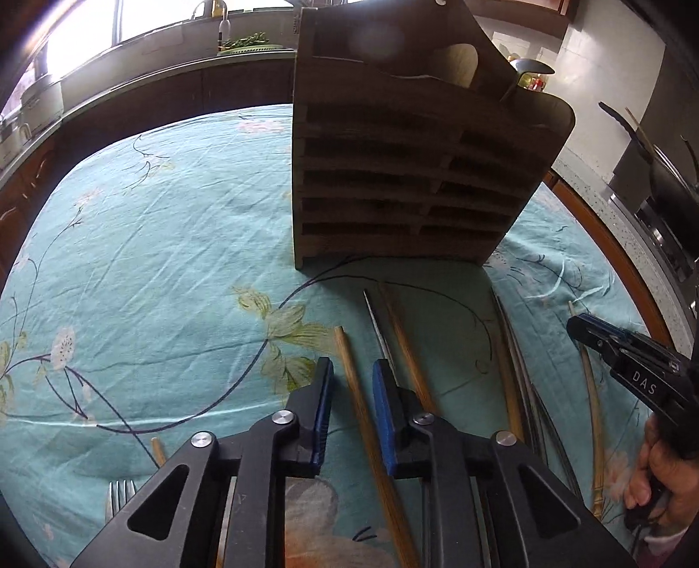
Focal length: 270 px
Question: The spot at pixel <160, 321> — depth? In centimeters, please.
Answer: 13.9

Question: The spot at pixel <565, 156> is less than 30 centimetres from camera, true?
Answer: No

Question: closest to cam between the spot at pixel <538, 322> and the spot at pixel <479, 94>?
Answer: spot at pixel <479, 94>

